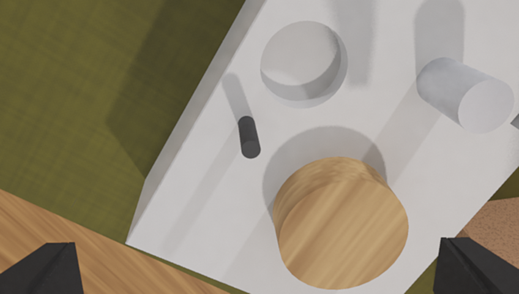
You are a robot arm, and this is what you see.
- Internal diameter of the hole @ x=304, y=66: 2.9 centimetres
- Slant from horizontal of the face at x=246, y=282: 0 degrees
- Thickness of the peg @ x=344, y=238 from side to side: 4.5 centimetres
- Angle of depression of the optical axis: 65 degrees
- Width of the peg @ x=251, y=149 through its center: 0.6 centimetres
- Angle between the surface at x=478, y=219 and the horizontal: 90 degrees
